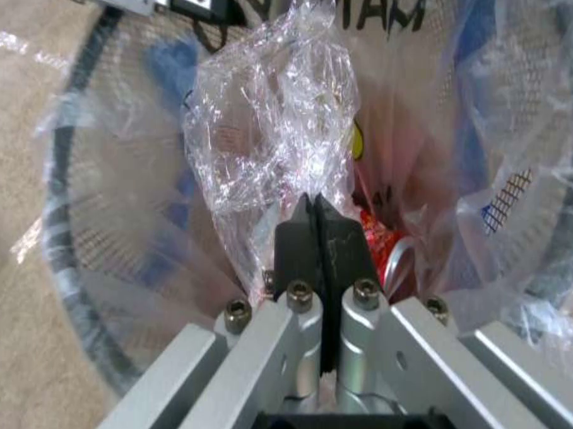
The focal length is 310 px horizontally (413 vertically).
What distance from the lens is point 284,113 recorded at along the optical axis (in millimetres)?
151

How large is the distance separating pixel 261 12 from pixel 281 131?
3.59 inches

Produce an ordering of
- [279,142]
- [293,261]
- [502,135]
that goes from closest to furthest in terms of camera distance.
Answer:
[293,261], [279,142], [502,135]

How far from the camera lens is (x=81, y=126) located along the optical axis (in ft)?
0.533

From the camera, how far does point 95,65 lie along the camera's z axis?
0.544 ft

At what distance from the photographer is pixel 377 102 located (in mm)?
230

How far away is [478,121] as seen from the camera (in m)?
0.197

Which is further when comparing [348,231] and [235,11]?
[235,11]

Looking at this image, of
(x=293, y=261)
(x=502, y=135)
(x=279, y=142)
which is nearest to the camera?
(x=293, y=261)

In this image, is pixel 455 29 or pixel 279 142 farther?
pixel 455 29

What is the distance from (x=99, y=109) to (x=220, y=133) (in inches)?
2.76

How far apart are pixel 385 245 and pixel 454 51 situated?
0.116 m

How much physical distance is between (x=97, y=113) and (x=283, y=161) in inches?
4.19

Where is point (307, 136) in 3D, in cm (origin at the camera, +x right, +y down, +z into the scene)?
(1.0, -2.9, 14.9)

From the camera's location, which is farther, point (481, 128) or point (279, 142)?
point (481, 128)

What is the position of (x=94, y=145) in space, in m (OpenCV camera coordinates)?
(-0.107, -0.029, 0.170)

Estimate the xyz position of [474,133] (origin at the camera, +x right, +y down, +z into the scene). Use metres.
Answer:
(0.124, -0.040, 0.201)

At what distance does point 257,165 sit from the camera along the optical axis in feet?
0.512

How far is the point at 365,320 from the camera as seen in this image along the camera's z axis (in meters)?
0.087

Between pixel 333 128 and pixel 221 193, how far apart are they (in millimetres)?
62

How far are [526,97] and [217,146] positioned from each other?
0.171 m

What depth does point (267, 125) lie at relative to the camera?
154 mm

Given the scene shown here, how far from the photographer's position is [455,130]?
0.704 feet
